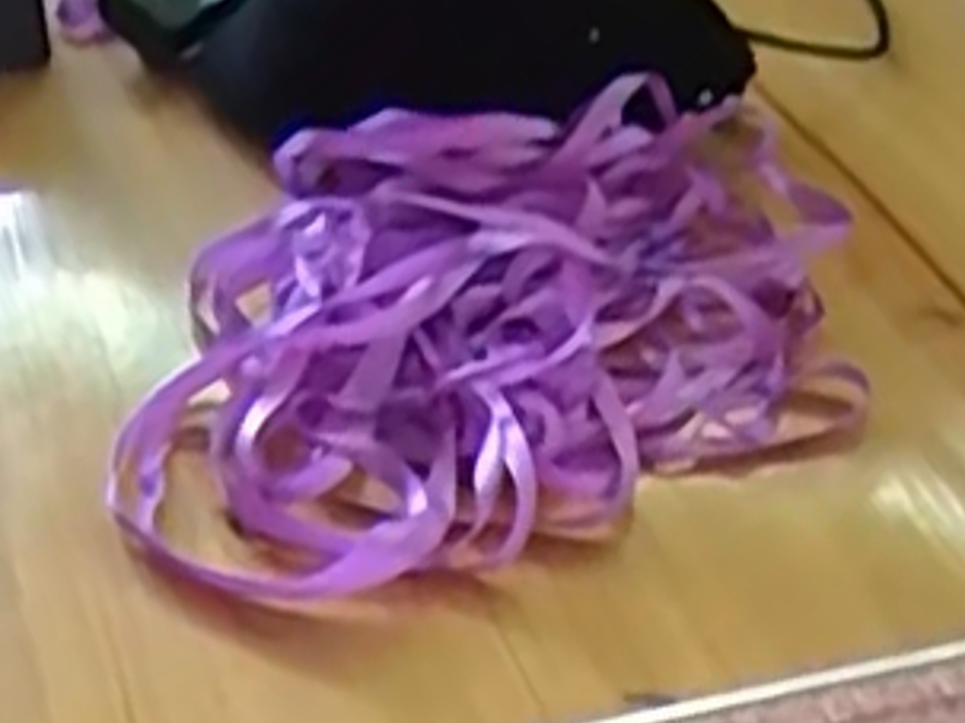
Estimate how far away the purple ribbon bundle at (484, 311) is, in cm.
65.3
